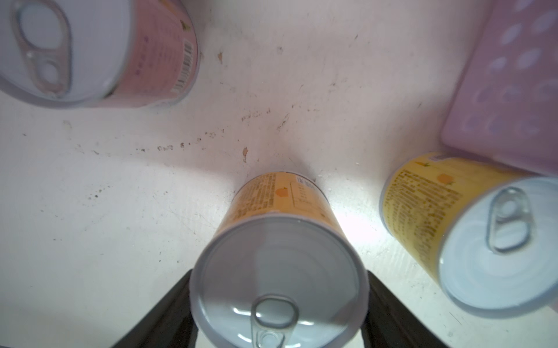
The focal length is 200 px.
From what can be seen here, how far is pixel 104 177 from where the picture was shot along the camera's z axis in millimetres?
153

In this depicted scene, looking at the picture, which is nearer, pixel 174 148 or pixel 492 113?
pixel 492 113

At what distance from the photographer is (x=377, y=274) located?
6.82 inches

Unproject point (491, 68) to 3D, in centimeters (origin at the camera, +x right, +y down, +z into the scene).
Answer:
(11.6, -5.3, 10.7)

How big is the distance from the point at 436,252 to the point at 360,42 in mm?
122

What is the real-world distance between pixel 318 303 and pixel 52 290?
25.6cm

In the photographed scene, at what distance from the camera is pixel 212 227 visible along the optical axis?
0.535 ft

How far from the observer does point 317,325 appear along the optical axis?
3.48 inches

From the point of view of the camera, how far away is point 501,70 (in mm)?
101

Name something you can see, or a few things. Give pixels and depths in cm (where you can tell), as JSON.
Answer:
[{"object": "yellow tin", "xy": [423, 204], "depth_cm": 11.4}, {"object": "orange-labelled tin", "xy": [280, 199]}, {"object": "basket", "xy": [507, 90], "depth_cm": 9.7}]

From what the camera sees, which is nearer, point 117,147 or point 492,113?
point 492,113

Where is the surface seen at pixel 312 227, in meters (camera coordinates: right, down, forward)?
(0.014, 0.022, 0.081)

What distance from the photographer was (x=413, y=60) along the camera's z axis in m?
0.126

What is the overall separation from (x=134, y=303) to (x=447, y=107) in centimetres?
30.4

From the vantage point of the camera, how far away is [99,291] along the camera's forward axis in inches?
7.22

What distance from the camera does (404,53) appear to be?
125 millimetres

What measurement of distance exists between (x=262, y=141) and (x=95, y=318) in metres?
0.236

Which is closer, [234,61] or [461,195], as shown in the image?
[461,195]
